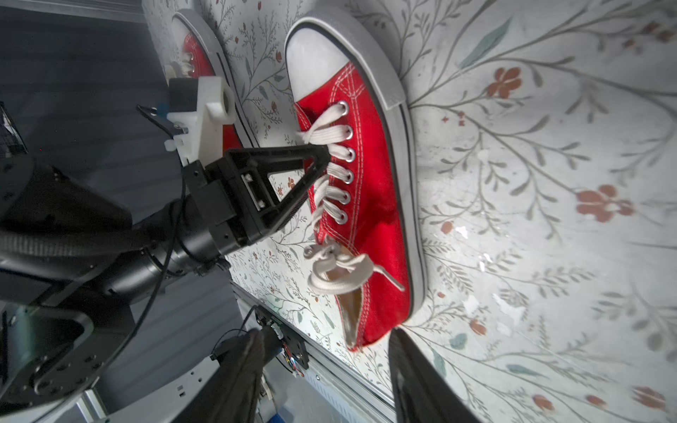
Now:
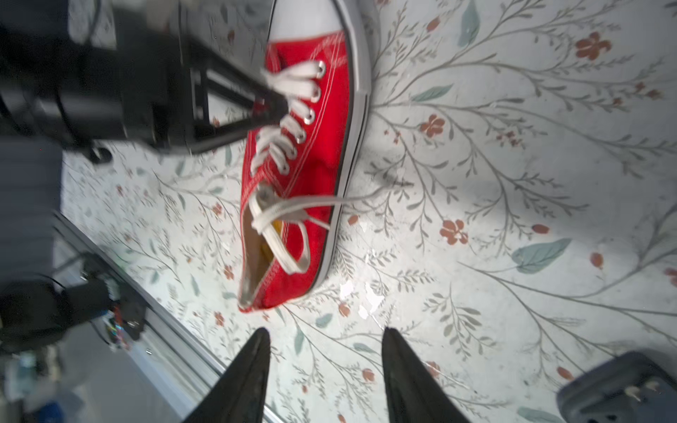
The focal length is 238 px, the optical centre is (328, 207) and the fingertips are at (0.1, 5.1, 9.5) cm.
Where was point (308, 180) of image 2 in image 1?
[371, 213]
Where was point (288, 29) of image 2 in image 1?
[303, 87]
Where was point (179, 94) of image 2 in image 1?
[241, 199]
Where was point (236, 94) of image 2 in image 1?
[286, 161]
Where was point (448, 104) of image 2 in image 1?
[516, 44]
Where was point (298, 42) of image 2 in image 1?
[316, 93]
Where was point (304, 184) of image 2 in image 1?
[368, 220]
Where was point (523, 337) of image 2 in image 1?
out of view
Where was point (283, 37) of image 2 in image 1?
[302, 95]
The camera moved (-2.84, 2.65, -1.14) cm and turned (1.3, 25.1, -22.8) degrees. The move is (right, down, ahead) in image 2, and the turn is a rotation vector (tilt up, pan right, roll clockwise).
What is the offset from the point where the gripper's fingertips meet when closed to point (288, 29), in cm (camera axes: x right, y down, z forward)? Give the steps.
Match in image 1: (303, 87)
Lens distortion: small
Without the rotation = (303, 87) rotated by (-1.3, -25.1, 22.8) degrees = (246, 59)
Disparity in x = 246 - 288 = -42 px
Pixels from centre = 246 - 328 = -82 px
Depth = (focal length * move right - pixels from centre * move ahead) / disparity = (238 * (-2.84) - (-82) * (-1.14)) / (-42) = (-675.92 - 93.48) / (-42) = -769.4 / (-42) = 18.3 cm
Right of the camera: about -3.0 cm
Down from the camera: about -12.8 cm
From the fingertips = (right, down, depth) - fingertips = (-3.0, -12.8, 18.3) - (0.1, 5.1, 9.5) = (-3.1, -17.9, 8.8) cm
If I closed now, would that point be between the fingertips? no
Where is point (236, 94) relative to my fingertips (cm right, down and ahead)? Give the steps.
Match in image 1: (286, 161)
Lens distortion: small
Without the rotation = (286, 161) rotated by (-1.3, -25.1, 22.8) degrees = (191, 121)
Disparity in x = 191 - 236 = -45 px
Pixels from centre = 191 - 328 = -137 px
Depth = (focal length * move right - pixels from centre * move ahead) / disparity = (238 * (-2.84) - (-137) * (-1.14)) / (-45) = (-675.92 - 156.18) / (-45) = -832.1 / (-45) = 18.5 cm
Right of the camera: about -7.1 cm
Down from the camera: about -8.2 cm
From the fingertips = (right, down, depth) - fingertips = (-7.1, -8.2, 18.5) - (0.1, 5.1, 9.5) = (-7.2, -13.3, 9.0) cm
If I closed now, would that point be between the fingertips? no
